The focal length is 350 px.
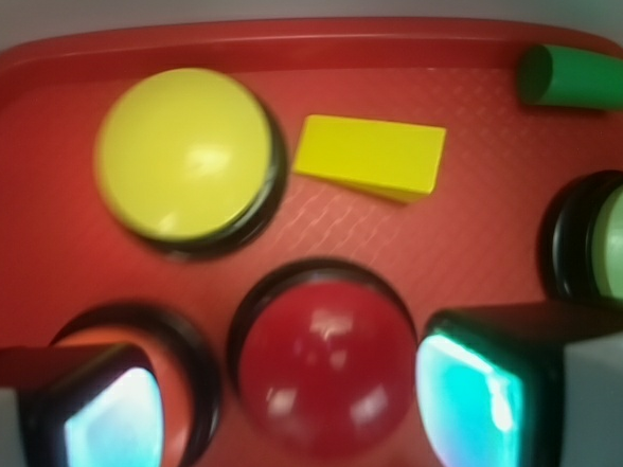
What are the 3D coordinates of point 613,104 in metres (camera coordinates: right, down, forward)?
(0.158, -0.067, 0.172)

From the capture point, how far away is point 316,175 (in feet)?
0.547

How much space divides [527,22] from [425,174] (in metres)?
0.107

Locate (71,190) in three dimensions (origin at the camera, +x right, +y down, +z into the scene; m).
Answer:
(-0.120, -0.022, 0.164)

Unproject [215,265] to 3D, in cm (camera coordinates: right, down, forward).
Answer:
(-4.6, 1.5, 16.6)

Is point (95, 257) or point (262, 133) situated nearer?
point (262, 133)

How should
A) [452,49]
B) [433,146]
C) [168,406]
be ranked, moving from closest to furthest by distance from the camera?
[168,406]
[433,146]
[452,49]

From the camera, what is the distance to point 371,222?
17.3cm

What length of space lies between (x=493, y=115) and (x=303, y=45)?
105mm

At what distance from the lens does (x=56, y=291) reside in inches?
6.28

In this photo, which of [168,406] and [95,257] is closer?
[168,406]

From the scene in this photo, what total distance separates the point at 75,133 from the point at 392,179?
15.8 centimetres

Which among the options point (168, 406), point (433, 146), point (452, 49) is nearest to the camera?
point (168, 406)

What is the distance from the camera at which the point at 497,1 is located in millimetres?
160

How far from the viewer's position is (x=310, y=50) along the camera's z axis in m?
0.170

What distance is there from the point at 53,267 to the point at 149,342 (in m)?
0.074

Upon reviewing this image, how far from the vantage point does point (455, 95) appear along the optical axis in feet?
0.599

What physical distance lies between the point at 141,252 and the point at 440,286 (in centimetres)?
14.7

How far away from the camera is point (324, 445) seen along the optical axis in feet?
0.435

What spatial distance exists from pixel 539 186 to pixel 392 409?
13.6cm

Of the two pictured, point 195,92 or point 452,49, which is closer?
point 195,92

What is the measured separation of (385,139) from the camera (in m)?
0.159

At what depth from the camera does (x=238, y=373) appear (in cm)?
13.5
